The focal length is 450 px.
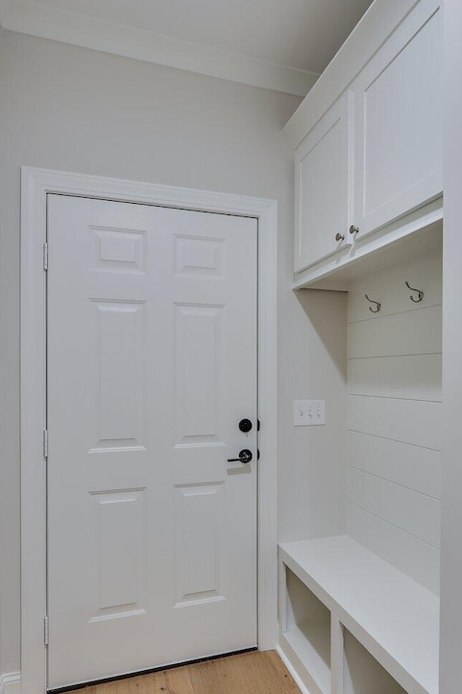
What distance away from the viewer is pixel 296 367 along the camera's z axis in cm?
208

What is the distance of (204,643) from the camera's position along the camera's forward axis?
1.90 metres

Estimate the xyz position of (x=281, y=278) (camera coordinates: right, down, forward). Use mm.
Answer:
(236, -309, 2082)

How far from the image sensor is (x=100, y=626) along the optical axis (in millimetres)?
1786

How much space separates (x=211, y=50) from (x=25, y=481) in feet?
6.31

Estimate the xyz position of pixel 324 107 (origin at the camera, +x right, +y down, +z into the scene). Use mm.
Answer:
(356, -902, 1762)

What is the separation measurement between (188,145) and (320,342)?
1038mm

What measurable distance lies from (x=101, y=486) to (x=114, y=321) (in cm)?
67

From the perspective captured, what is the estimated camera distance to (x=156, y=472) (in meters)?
1.89

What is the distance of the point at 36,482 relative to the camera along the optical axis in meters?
1.75

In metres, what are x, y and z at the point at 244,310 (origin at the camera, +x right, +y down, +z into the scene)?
(0.06, -0.16, 2.03)

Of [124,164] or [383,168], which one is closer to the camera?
[383,168]

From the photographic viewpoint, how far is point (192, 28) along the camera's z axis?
75.3 inches

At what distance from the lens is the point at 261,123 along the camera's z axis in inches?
83.7

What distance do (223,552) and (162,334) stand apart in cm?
99

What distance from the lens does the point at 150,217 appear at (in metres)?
1.94

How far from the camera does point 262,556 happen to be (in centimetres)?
198

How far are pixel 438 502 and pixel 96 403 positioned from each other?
133cm

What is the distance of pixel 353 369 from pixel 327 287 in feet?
1.31

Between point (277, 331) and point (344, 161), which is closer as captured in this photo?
point (344, 161)

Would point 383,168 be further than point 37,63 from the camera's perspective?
No
